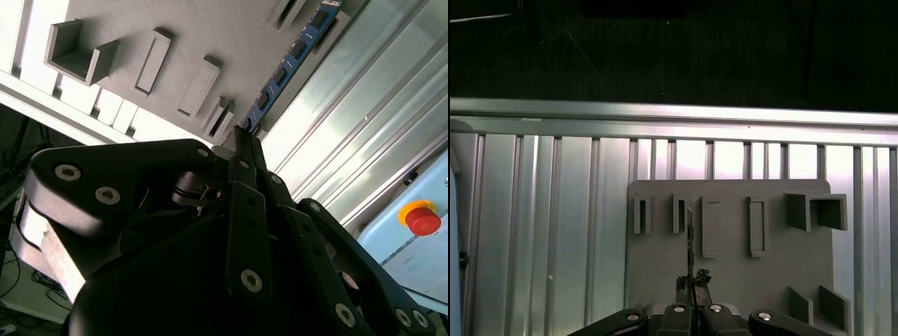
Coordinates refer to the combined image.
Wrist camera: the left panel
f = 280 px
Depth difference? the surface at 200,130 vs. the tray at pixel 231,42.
I'd say 4.5 cm.
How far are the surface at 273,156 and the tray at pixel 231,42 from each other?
Looks like 12.6 cm.
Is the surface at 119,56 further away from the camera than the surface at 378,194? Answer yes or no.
No.
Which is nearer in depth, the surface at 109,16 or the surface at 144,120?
The surface at 109,16 is in front.
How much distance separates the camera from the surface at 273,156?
The depth is 30.2 cm.
